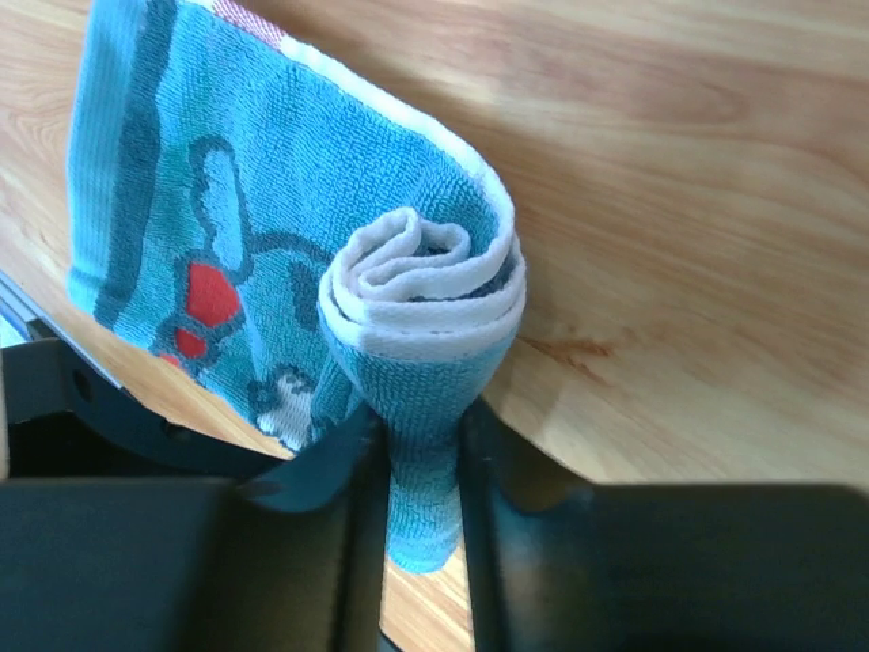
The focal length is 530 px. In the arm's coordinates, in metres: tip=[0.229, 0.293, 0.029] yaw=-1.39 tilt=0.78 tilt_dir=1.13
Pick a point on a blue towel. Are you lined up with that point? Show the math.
Blue towel: pixel (288, 234)
Where the gripper would land if lowered straight down: (457, 373)
Gap right in the image ≈ -0.050 m
Gap up in the image ≈ 0.039 m
Image right, in the arm's axes = (cos(yaw), sin(yaw)) = (cos(-1.39), sin(-1.39)) = (0.180, -0.984)
Image up, in the arm's axes = (-sin(yaw), cos(yaw)) = (0.984, 0.180)
Move = gap right * image right + gap up * image up = -0.050 * (0.180, -0.984) + 0.039 * (0.984, 0.180) = (0.029, 0.056) m
New position = tip + move = (0.229, 0.293) + (0.029, 0.056) = (0.258, 0.349) m
Distance to move = sqrt(0.029^2 + 0.056^2) = 0.063 m
Lined up (within 0.02 m)? 0.063 >= 0.02, so no
